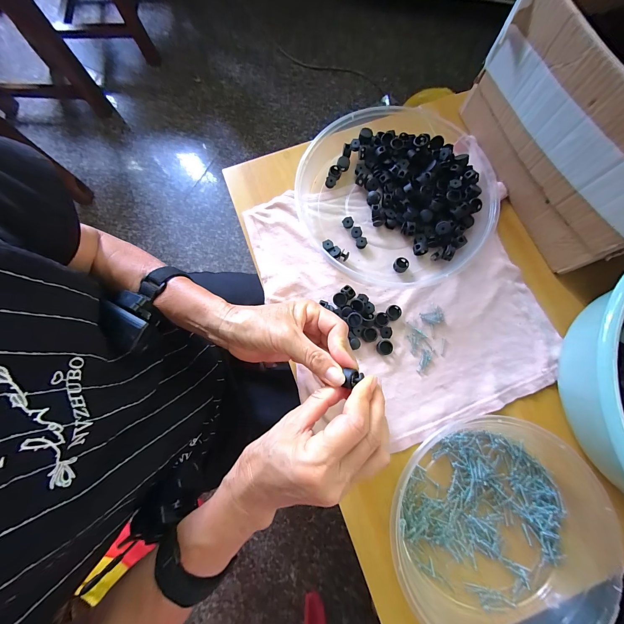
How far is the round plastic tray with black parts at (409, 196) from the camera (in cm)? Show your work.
Opposite edges: (294, 196), (499, 197)
True size ≈ 25.6 cm
Size in the image = sqrt((499 - 294)^2 + (197 - 196)^2) = 205 px
Focal length ≈ 260 px
Distance = focal length * true size / size in the image = 260 * 25.6 / 205 = 32.5 cm
